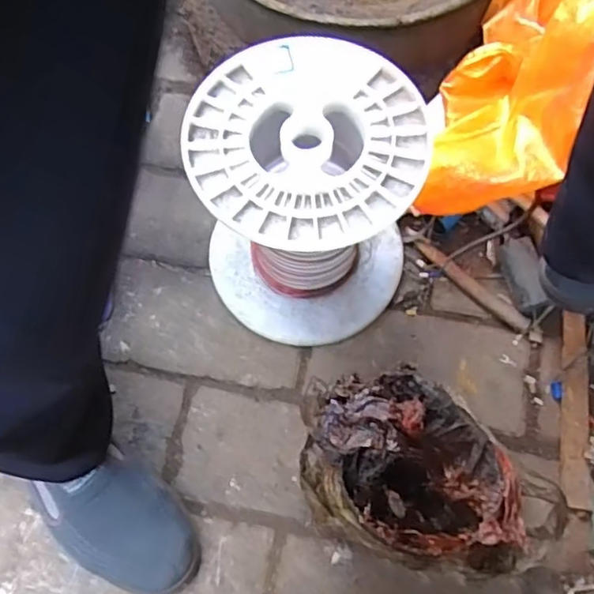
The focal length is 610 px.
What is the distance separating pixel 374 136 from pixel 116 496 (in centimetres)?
39.3

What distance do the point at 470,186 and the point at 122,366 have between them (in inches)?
16.45

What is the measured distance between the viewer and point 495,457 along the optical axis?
0.468 m

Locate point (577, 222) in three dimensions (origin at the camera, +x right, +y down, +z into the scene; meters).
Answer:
(0.218, -0.058, 0.470)

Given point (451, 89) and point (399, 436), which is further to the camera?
point (451, 89)

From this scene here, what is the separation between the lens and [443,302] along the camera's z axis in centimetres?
68.6

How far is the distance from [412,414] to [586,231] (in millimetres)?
195

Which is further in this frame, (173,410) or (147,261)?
(147,261)

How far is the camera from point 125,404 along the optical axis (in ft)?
2.133

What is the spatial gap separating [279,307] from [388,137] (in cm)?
24.4

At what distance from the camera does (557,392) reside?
63.8cm

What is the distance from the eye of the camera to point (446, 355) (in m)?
0.669

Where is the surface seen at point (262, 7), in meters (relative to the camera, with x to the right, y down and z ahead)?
(-0.037, -0.312, 0.652)

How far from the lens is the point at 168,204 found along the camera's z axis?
72.9 cm

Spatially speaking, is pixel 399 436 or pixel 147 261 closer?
pixel 399 436

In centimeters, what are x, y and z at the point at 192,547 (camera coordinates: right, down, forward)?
(-9.9, 23.8, 57.5)

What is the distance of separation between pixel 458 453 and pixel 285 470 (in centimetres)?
20.3

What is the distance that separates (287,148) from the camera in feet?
1.634

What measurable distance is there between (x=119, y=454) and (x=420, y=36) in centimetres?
53.4

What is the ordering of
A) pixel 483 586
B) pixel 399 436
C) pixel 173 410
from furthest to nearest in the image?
pixel 173 410 → pixel 483 586 → pixel 399 436

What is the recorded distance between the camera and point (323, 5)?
2.283ft

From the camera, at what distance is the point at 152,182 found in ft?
2.358

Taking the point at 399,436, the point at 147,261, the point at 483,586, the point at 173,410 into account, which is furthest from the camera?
the point at 147,261
